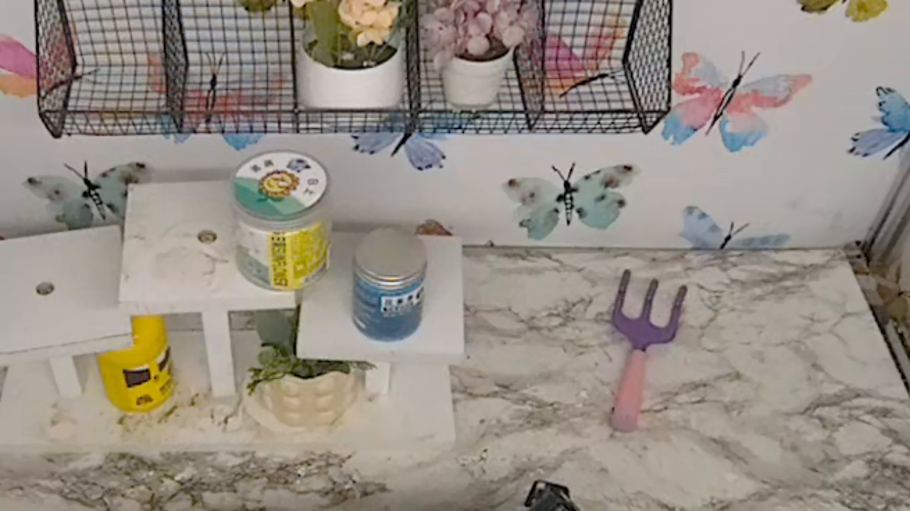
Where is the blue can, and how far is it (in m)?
(389, 264), 0.898 m
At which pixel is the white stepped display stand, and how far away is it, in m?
(141, 328), 0.979 m
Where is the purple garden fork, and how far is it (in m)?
(643, 331), 1.164 m
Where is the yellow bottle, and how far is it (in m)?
(141, 377), 1.014 m
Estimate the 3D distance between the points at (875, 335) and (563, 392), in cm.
36.8
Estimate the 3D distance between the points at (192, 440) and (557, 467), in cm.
36.9
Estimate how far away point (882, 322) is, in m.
1.177
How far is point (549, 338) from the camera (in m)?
1.157
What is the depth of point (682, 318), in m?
1.174
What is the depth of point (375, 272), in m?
0.883
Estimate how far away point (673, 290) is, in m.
1.190
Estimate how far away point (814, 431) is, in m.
1.078
